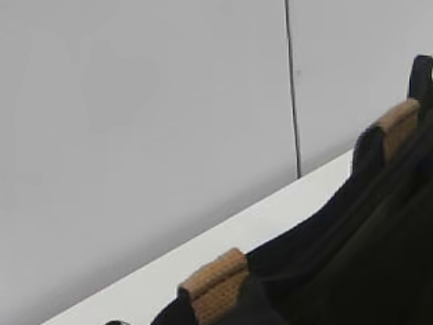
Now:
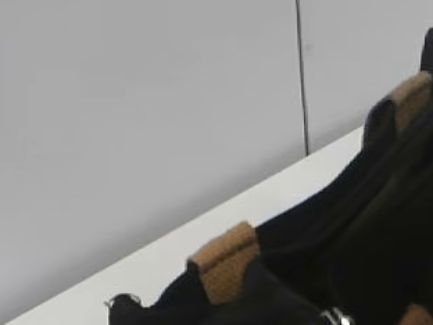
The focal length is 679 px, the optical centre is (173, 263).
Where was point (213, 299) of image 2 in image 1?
[203, 324]
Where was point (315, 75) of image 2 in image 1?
[306, 99]
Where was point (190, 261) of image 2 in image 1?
[182, 288]
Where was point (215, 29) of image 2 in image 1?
[207, 55]
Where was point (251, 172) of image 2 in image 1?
[244, 195]
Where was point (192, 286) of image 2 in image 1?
[182, 313]
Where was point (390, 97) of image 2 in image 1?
[379, 124]
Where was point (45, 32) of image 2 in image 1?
[38, 59]
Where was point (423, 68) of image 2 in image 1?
[411, 95]
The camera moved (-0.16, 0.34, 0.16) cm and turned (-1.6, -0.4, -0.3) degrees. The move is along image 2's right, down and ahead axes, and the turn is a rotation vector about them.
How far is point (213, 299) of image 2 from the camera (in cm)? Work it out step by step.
In image 1: (203, 324)
Lens distortion: small
Without the rotation = (203, 324) rotated by (1.6, 0.4, 0.3) degrees = (207, 305)
Parallax in x = 207 - 213 = -6 px, too small to triangulate
Depth ~ 25.7 cm
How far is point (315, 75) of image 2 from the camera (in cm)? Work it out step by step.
In image 1: (306, 99)
Lens distortion: small
Without the rotation = (306, 99) rotated by (1.6, 0.4, 0.3) degrees = (313, 79)
Parallax in y = 79 - 75 = 4 px, too small to triangulate
Depth ~ 71.1 cm
